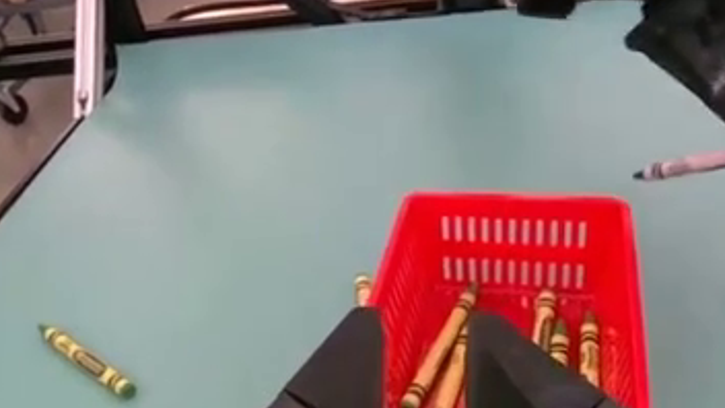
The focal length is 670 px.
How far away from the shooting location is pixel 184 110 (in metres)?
0.611

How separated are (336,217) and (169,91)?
0.940 ft

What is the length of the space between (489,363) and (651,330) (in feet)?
0.932

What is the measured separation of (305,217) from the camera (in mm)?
453

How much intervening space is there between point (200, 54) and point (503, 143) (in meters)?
0.367

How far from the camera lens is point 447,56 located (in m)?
0.628

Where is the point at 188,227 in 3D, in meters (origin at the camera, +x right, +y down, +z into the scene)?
(-0.120, 0.017, 0.461)

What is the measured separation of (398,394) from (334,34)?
0.488 meters

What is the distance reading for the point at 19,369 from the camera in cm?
36.8

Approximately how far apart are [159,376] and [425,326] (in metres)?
0.143

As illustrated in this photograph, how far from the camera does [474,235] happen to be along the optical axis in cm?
35.4

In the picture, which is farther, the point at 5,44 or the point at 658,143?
the point at 5,44

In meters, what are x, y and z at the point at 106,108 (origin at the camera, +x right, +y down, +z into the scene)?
(-0.244, -0.090, 0.637)

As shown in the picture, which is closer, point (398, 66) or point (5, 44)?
point (398, 66)

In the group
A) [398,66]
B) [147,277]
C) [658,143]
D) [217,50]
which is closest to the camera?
[147,277]

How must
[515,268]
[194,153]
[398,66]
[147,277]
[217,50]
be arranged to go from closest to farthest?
1. [515,268]
2. [147,277]
3. [194,153]
4. [398,66]
5. [217,50]

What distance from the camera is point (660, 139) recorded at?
473 millimetres

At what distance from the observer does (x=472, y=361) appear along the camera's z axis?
0.090m

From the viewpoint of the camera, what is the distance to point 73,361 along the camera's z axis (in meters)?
0.367

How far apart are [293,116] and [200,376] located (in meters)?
0.280

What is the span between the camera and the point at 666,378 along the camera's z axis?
309mm

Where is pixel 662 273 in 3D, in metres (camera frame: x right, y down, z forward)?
(0.164, 0.038, 0.365)

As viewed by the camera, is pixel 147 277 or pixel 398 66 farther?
pixel 398 66
